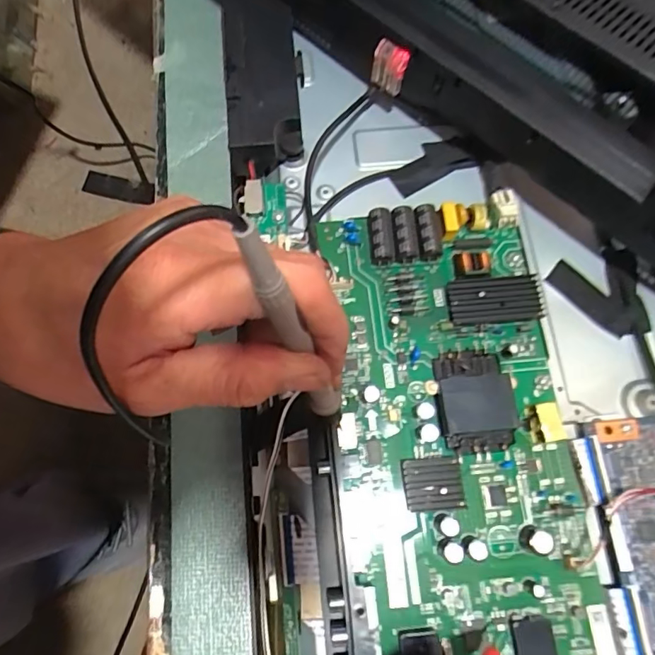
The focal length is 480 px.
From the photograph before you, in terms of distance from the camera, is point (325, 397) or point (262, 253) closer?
point (262, 253)

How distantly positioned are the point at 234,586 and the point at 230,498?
48 mm

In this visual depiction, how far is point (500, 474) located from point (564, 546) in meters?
0.045

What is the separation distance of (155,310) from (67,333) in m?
0.033

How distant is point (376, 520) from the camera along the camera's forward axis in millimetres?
244

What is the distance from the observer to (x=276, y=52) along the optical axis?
0.313 metres

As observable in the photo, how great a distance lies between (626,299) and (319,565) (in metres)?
0.231

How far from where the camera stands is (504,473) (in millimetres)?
250

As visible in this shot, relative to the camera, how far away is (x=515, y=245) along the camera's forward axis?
0.951 ft

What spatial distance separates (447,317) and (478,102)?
5.09 inches

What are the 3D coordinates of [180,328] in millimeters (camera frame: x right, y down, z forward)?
(-45, 0, 149)

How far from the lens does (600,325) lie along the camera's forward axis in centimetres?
28.7

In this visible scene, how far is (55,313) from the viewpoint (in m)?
0.152

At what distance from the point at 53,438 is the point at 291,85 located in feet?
1.685

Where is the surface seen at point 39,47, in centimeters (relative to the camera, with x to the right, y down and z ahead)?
(-43.0, -41.9, 72.5)

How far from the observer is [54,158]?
696mm

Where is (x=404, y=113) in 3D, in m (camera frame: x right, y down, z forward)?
(0.053, -0.145, 0.328)

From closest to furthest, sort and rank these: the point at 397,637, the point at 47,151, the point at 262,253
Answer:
the point at 262,253 → the point at 397,637 → the point at 47,151

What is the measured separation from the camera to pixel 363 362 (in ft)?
0.873

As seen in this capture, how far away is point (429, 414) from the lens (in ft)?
0.811

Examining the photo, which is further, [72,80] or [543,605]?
[72,80]

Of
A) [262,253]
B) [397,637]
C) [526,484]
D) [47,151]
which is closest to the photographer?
[262,253]

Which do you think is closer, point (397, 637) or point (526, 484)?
point (397, 637)
